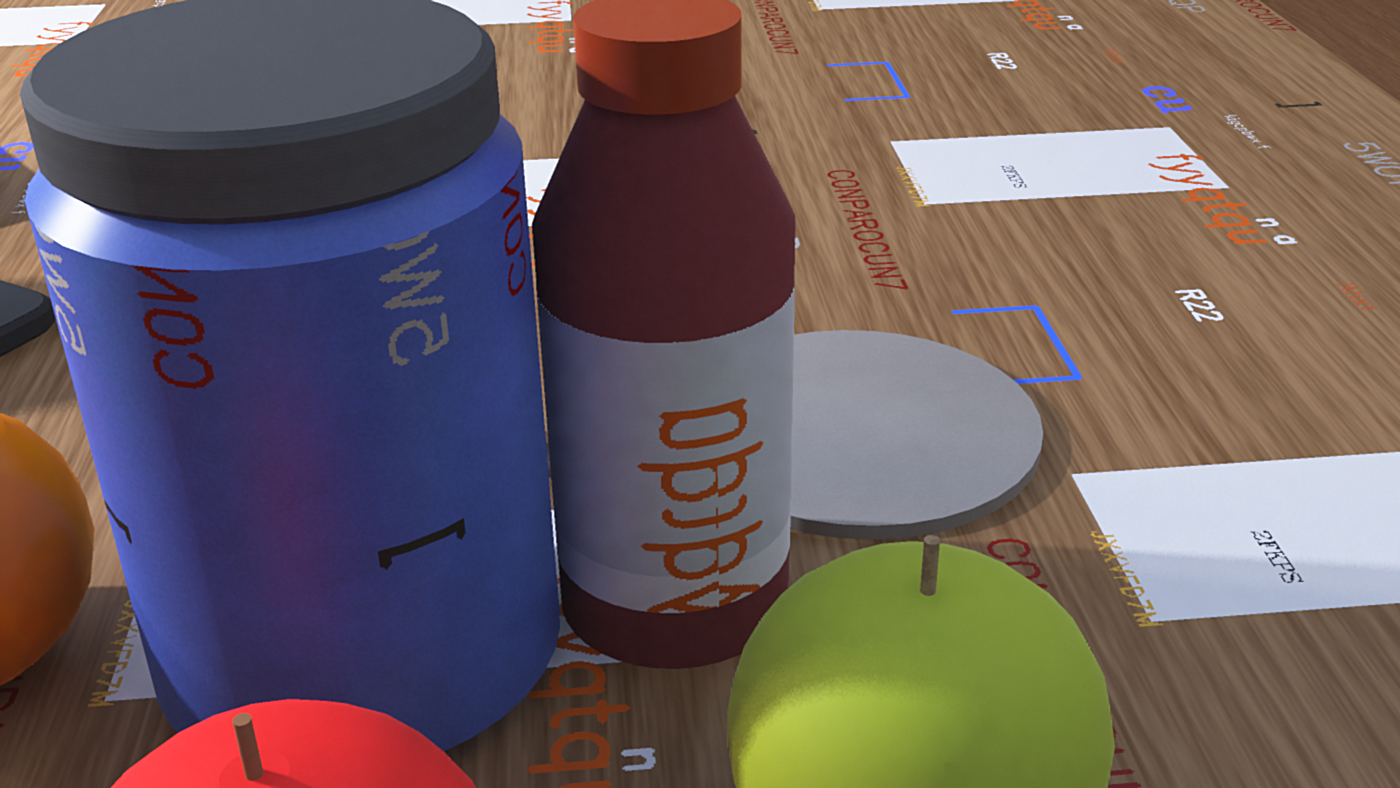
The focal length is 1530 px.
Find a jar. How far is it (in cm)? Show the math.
Position in the image: (305, 351)
Edge pixels: (76, 394), (538, 357)
Apparent span = √((538 − 76)² + (394 − 357)²) = 463 px
Physical span ≈ 7.9 cm
Depth = focal length × physical span / apparent span = 1530 × 7.9 / 463 = 26.1 cm
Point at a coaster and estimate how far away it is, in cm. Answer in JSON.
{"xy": [903, 436], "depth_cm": 38.5}
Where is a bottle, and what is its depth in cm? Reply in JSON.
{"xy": [666, 341], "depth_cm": 27.7}
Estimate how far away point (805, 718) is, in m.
0.236
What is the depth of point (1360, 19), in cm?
315.9
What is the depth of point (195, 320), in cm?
23.5
